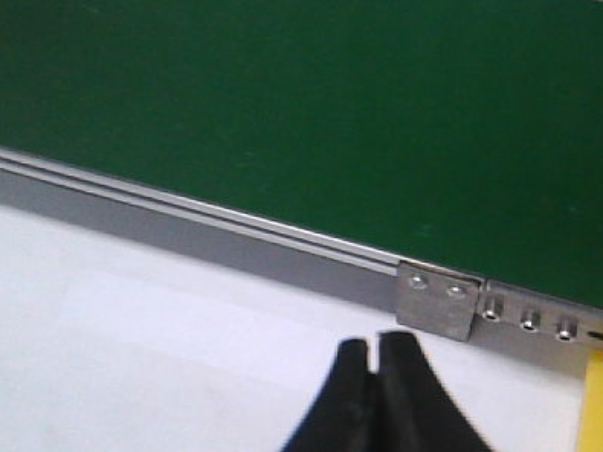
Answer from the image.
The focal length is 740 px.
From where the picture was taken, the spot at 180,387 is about 0.35 m away.
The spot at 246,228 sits 0.31 m from the camera.
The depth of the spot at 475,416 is 0.33 m.
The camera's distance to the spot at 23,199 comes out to 0.40 m.
